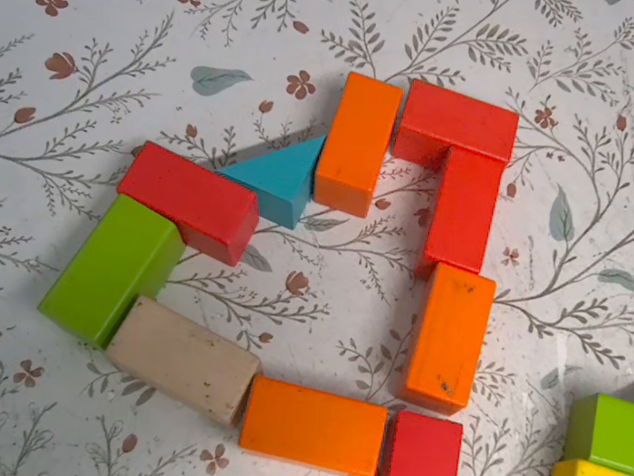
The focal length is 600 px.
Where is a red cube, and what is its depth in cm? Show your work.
Location: (422, 460)
Opposite edges: (389, 445), (459, 463)
Size in the image = √((459 - 389)² + (463 - 445)²) = 72 px
Real size ≈ 3.1 cm
Distance from the camera = focal length · real size / size in the image = 600 · 3.1 / 72 = 25.8 cm
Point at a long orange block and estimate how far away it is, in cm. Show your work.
Location: (463, 295)
Opposite edges: (431, 409), (469, 272)
Size in the image = √((469 - 431)² + (409 - 272)²) = 142 px
Real size ≈ 6.2 cm
Distance from the camera = focal length · real size / size in the image = 600 · 6.2 / 142 = 26.2 cm
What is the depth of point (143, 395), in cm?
27.5
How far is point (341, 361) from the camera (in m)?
0.291
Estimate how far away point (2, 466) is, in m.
0.259
